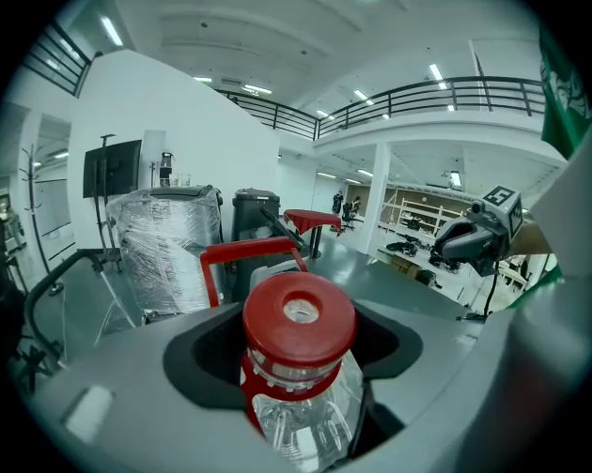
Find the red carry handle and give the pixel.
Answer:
(243, 253)

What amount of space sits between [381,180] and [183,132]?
133.06 inches

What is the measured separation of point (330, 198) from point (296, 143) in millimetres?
4026

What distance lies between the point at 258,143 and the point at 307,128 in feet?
9.526

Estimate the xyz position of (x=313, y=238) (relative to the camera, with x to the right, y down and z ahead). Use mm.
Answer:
(325, 44, 2632)

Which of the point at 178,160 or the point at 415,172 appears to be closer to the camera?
the point at 178,160

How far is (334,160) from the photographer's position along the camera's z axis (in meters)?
4.803

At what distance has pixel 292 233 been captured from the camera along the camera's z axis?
50.97 inches

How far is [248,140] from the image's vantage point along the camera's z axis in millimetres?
1901

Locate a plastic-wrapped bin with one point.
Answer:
(167, 246)

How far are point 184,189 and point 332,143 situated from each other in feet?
12.536

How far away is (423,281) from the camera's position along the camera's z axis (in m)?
1.925

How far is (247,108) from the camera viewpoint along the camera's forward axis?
2.664m

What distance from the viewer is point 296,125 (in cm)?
366.0

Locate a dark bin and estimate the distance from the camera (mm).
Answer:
[256,218], 1592 mm

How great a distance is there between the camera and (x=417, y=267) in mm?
2082

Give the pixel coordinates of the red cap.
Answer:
(300, 321)

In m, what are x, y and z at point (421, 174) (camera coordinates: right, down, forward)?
(4.361, -2.154, 3.705)

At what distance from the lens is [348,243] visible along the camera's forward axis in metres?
3.800

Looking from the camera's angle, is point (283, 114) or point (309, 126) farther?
point (309, 126)
